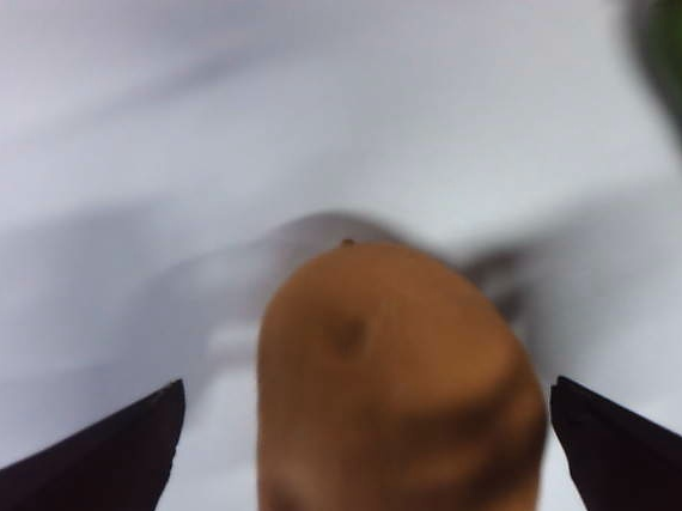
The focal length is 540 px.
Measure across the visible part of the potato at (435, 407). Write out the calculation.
Actual size ≈ 6.5 cm
Endpoints: (257, 407), (546, 407)
Apparent size = 546 - 257 = 289 px
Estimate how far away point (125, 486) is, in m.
0.087
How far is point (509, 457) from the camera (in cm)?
11.0
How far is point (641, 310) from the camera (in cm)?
16.8
